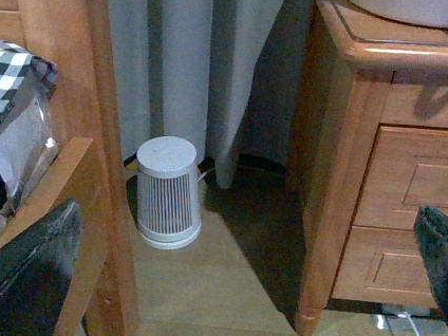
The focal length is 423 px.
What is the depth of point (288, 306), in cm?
72.9
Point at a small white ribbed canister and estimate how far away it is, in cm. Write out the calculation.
Pixel: (166, 206)
Edges: (168, 136), (168, 248)
Apparent span = 248 − 136 = 112 px
Actual span ≈ 22.4 cm
Depth = focal length × actual span / apparent span = 423 × 22.4 / 112 = 84.6 cm
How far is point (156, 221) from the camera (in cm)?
83.2
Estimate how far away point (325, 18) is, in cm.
49.6
